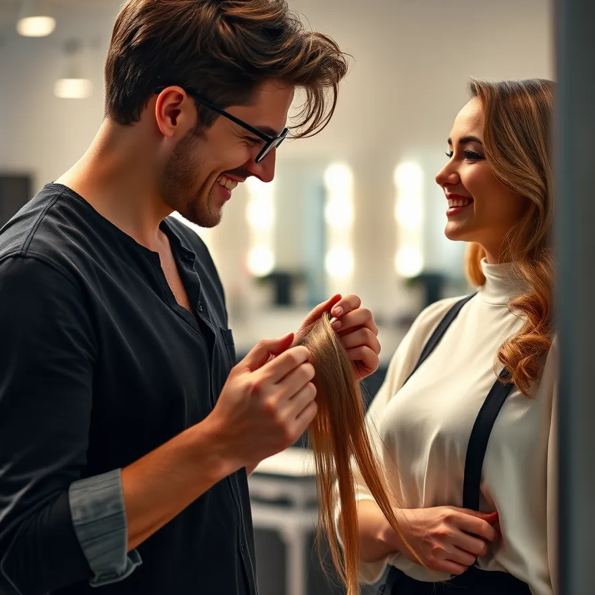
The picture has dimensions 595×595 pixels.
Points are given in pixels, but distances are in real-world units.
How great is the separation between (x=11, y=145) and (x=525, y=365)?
7.27 m

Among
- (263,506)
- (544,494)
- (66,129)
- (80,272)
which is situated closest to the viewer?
(80,272)

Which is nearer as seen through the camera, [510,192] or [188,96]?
[188,96]

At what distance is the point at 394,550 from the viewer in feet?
5.03

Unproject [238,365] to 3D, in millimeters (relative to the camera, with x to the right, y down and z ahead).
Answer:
(-77, 89, 1140)

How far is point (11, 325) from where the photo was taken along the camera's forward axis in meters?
1.05

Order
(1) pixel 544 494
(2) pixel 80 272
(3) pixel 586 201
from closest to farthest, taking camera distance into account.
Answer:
(3) pixel 586 201 < (2) pixel 80 272 < (1) pixel 544 494

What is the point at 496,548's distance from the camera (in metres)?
1.43

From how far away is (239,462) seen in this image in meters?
1.09

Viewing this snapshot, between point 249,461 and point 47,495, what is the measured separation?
24 centimetres

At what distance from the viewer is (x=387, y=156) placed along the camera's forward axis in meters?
6.02

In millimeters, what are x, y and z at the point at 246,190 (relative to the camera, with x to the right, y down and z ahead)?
(-392, -832, 6706)

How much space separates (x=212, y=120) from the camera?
49.9 inches

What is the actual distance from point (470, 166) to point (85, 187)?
67 cm

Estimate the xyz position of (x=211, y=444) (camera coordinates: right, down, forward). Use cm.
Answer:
(-11, 18, 107)

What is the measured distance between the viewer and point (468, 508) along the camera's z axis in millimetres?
1445

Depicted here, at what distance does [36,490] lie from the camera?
1.02 meters

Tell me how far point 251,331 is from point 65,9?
329 centimetres

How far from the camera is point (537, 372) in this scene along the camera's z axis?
4.65 feet

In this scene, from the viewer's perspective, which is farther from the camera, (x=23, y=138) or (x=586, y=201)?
(x=23, y=138)

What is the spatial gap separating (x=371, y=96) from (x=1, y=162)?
3.76m

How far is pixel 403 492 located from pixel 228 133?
0.71 meters

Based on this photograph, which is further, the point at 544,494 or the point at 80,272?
the point at 544,494
